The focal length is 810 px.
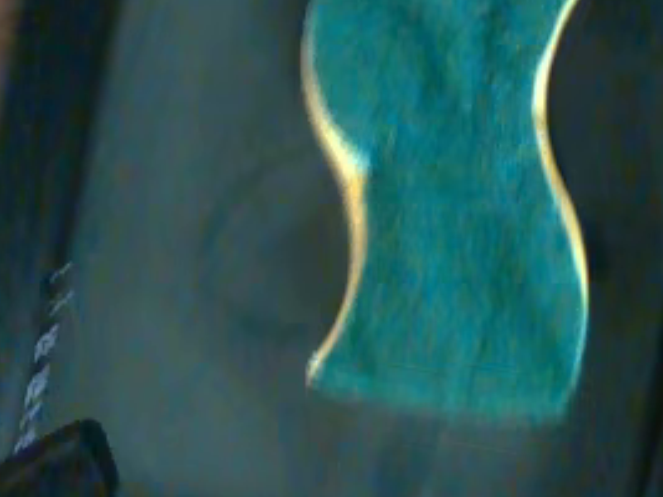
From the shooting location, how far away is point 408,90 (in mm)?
197

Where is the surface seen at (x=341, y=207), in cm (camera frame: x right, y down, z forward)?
(0.4, -1.2, 23.5)

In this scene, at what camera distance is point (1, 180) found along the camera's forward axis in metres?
0.23

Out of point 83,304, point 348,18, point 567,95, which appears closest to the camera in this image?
point 348,18

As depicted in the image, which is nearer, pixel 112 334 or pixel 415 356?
pixel 415 356

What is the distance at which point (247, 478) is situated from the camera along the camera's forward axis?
25.1 cm

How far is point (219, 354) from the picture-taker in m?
0.25

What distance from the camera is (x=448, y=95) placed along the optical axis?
195mm

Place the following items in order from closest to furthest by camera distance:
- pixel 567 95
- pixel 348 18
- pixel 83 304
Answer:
pixel 348 18
pixel 567 95
pixel 83 304

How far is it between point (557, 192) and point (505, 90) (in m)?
0.03

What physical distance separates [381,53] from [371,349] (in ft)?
0.24

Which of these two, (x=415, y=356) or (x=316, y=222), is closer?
(x=415, y=356)

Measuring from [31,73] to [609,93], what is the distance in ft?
0.51

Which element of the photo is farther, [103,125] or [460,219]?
[103,125]

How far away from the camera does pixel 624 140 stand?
21.8 centimetres

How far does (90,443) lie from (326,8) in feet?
0.41

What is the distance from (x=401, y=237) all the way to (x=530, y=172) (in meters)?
0.04

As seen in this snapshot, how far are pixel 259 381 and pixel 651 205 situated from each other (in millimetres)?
124

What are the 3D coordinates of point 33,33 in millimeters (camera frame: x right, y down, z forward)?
(-75, -56, 225)

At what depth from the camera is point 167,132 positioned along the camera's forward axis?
0.24 m

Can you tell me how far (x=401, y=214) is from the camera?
0.20m

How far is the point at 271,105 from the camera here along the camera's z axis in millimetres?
234

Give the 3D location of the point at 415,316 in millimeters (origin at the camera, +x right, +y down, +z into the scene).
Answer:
(22, 17, 205)
